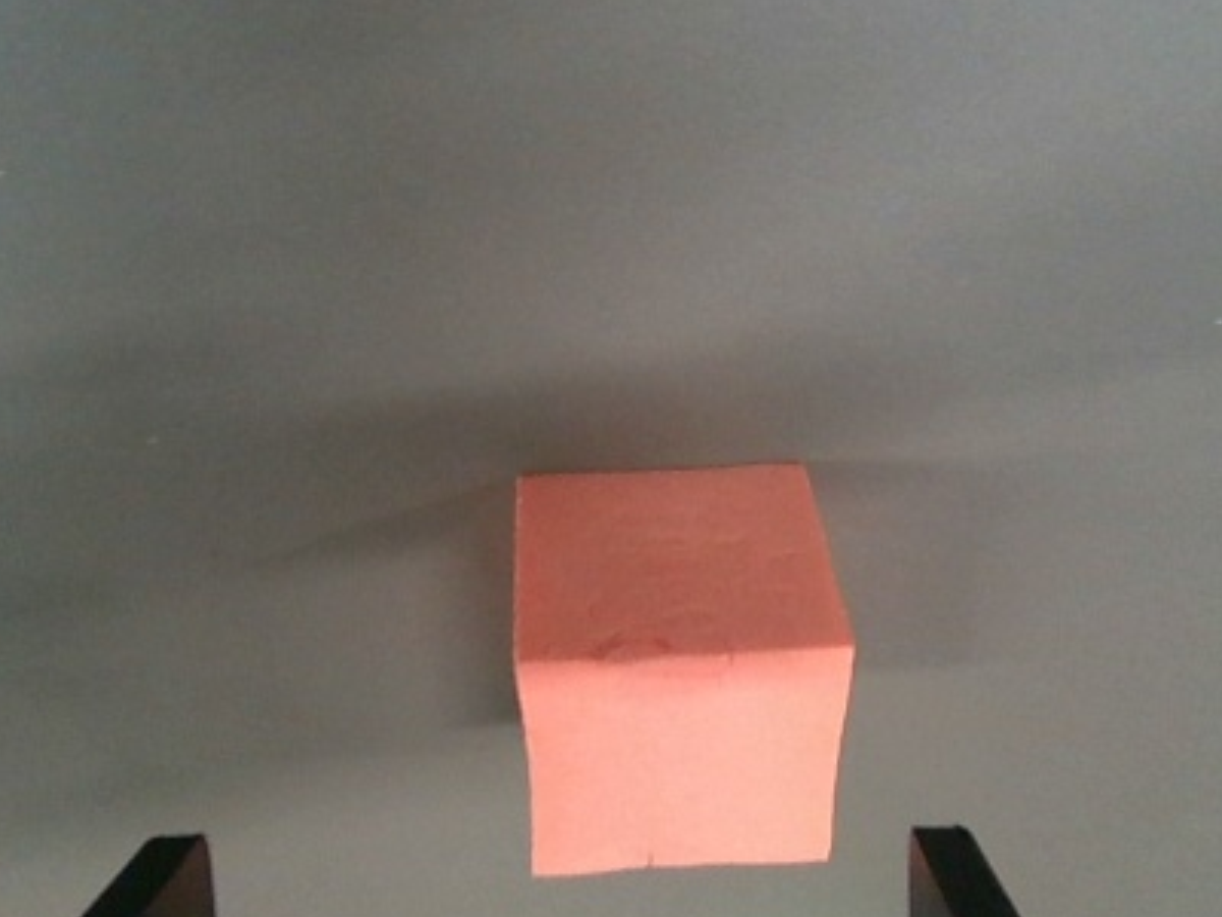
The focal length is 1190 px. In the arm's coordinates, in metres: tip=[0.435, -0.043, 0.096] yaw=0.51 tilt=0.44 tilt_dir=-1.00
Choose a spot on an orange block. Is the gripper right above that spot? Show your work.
Orange block: pixel (679, 661)
Spot straight below the gripper: (571, 440)
Error right in the image ≈ 0.019 m
Error up in the image ≈ -0.011 m
Image right, in the arm's axes = (cos(yaw), sin(yaw)) = (cos(0.51), sin(0.51)) = (0.873, 0.488)
Image up, in the arm's axes = (-sin(yaw), cos(yaw)) = (-0.488, 0.873)
Move = error right × image right + error up × image up = 0.019 × (0.873, 0.488) + (-0.011) × (-0.488, 0.873) = (0.022, 0.000) m
Target = tip + move = (0.435, -0.043) + (0.022, 0.000) = (0.457, -0.043) m
Distance to move = √(0.022² + 0.000²) = 0.022 m
Lined up (within 0.02 m)? 0.022 ≥ 0.02, so no
